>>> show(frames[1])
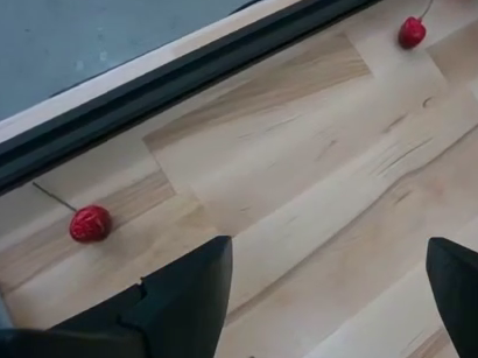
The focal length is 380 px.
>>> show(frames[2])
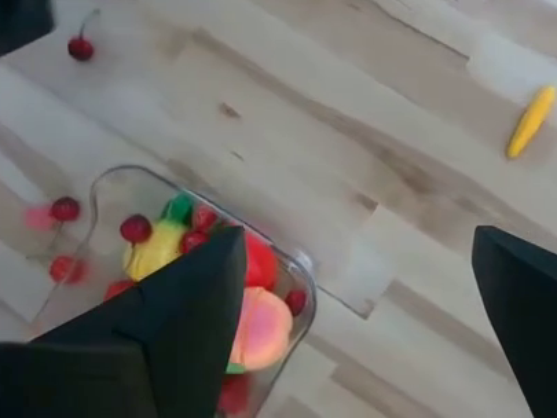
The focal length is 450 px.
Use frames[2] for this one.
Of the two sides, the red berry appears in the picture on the left.
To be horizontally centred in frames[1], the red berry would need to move right.
